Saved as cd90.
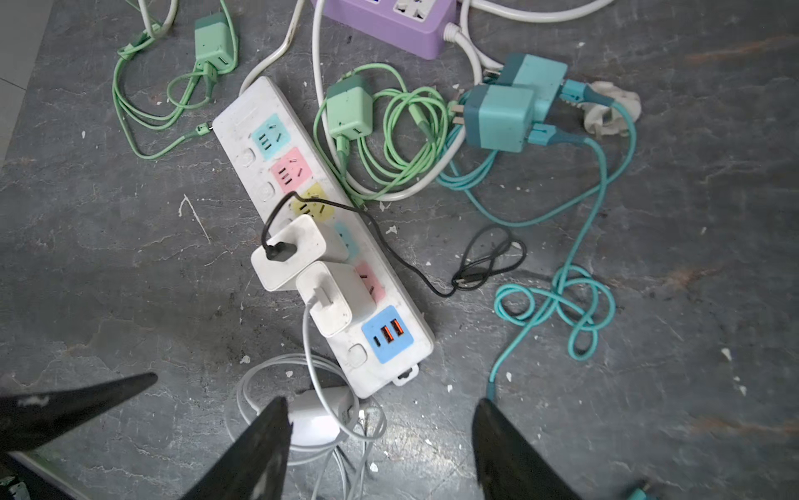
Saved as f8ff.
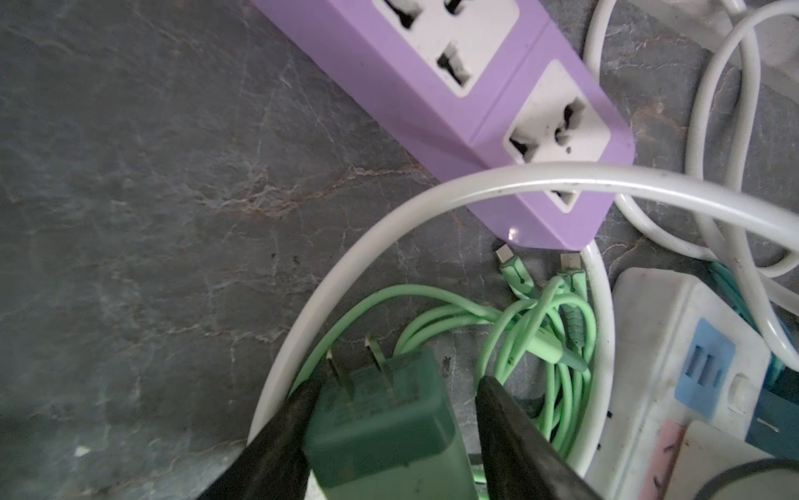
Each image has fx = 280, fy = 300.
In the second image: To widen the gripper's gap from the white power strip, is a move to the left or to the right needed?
Left.
